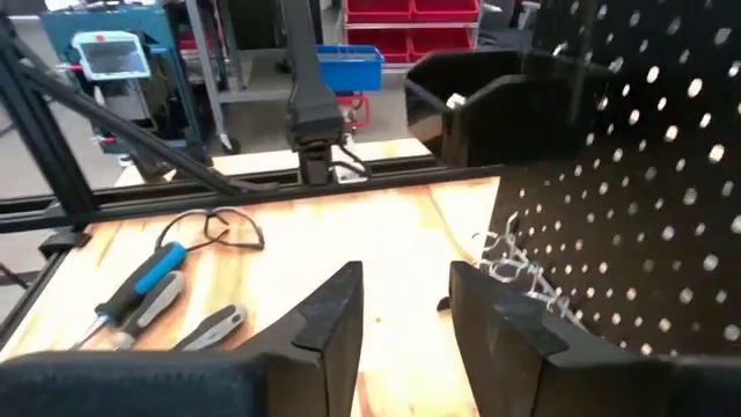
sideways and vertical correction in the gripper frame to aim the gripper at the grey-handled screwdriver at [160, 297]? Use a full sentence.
It's 0.250 m to the left and 0.183 m down in the gripper's frame.
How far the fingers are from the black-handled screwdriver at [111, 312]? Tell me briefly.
Looks like 0.421 m.
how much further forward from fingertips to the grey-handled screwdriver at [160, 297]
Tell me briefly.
About 0.262 m along the axis.
